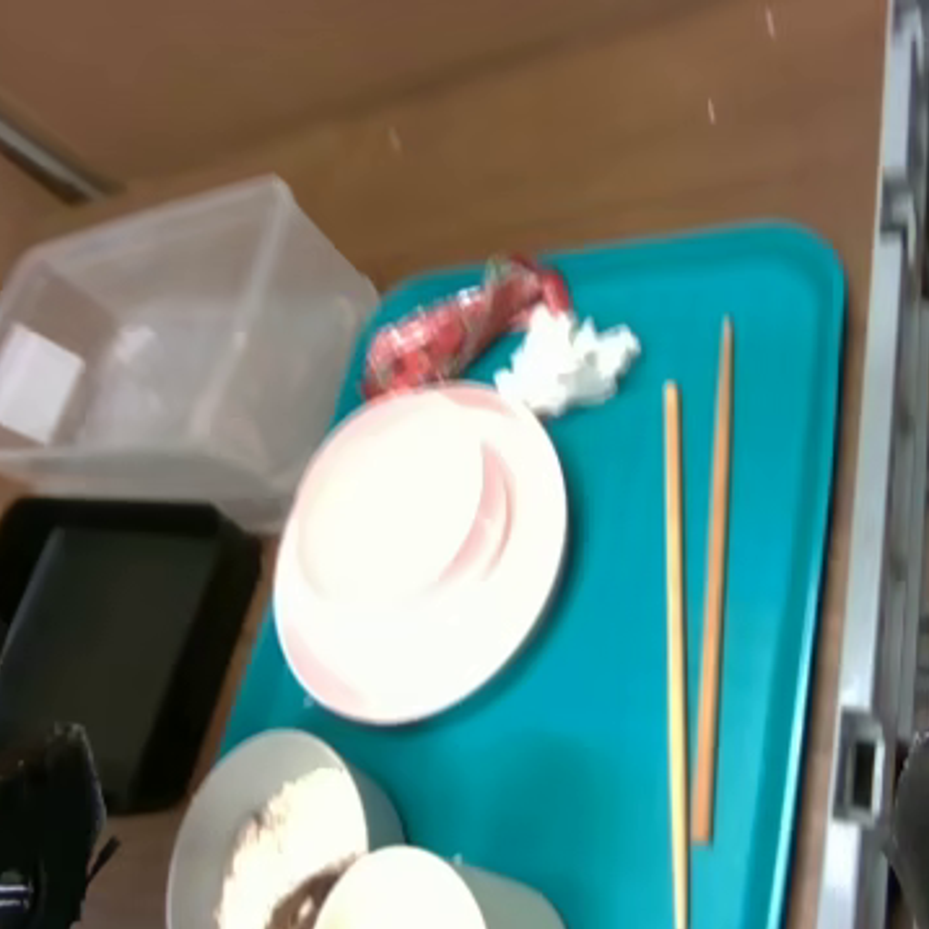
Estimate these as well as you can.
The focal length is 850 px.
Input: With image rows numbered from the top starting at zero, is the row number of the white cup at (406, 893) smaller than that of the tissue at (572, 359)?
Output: no
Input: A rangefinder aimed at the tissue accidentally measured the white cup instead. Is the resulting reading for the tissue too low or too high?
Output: too low
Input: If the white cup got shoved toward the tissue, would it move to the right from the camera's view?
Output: yes
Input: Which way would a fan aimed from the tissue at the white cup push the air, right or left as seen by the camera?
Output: left
